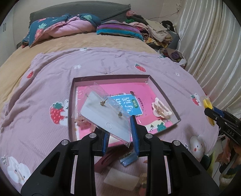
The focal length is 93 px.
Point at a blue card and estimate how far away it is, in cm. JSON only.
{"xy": [129, 105], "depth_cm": 28.5}
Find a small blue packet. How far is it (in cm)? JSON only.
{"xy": [128, 158], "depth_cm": 16.0}
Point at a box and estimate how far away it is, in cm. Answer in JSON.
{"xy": [166, 96], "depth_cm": 30.3}
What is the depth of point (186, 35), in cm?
115.2
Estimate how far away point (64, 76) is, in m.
0.312
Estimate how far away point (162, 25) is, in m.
1.383
